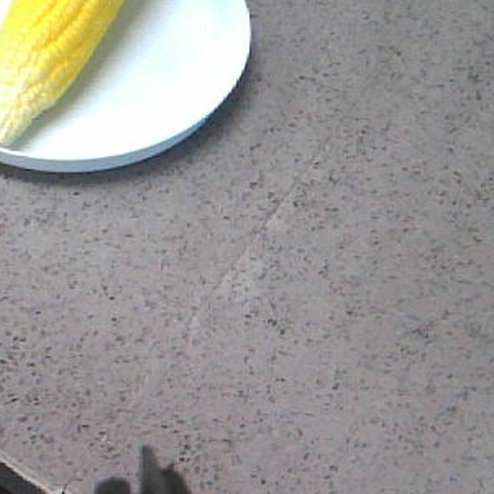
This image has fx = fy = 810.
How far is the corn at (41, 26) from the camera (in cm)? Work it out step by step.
Actual span ≈ 4.3 cm
Opposite edges: (8, 8), (90, 53)
Apparent span = √((90 - 8)² + (53 - 8)²) = 94 px
Distance = focal length · actual span / apparent span = 810 · 4.3 / 94 = 37.1 cm
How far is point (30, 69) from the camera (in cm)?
36.9
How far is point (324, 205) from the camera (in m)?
0.380
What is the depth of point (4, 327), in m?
0.339
